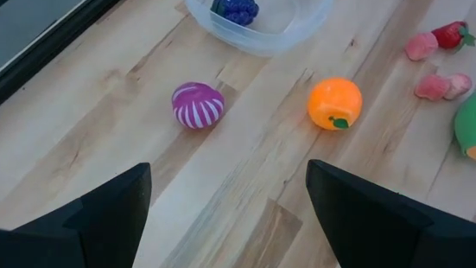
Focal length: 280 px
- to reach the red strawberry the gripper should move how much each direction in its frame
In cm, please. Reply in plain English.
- To get to the red strawberry: 29.3 cm to the right, 4.1 cm up and 25.6 cm forward.
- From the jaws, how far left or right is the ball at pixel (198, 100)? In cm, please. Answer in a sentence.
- That's 1.5 cm to the left.
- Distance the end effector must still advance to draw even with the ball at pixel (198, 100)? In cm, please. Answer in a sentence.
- It's 17.6 cm.
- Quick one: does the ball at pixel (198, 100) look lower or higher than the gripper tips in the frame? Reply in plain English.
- The ball at pixel (198, 100) is higher in the frame.
